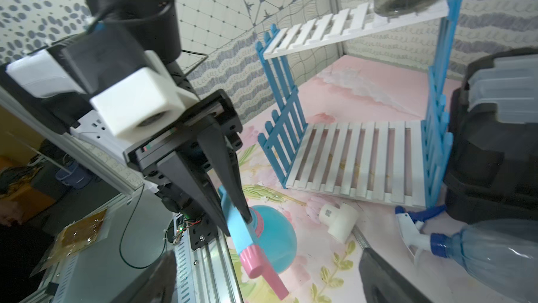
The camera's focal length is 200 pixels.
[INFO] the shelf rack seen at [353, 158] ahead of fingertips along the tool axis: 34.4 centimeters
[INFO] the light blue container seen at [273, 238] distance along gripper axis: 7.0 centimeters
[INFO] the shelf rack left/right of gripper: right
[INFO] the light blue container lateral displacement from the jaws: right: 0.6 centimeters
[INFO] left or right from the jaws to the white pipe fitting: right
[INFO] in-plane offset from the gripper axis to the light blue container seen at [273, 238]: right: 0.6 centimeters / down: 6.8 centimeters
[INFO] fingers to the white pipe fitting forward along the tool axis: 21.2 centimeters
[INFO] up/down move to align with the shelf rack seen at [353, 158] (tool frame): down: 14.1 centimeters
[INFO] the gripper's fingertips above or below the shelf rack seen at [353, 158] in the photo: below
